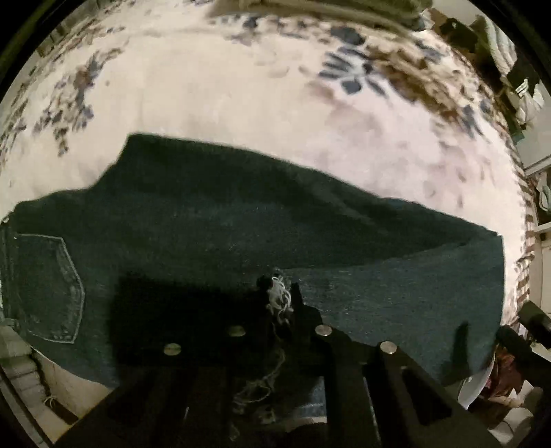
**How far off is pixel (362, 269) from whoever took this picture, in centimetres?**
14.8 centimetres from the camera.

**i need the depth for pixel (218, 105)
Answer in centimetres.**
About 14.5 centimetres from the camera.

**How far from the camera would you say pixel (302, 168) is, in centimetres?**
Roughly 14.1 centimetres from the viewpoint.

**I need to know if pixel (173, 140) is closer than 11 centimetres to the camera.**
No

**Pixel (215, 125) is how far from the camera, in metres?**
About 0.144 metres.

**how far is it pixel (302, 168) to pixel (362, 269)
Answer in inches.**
3.3 inches or so.

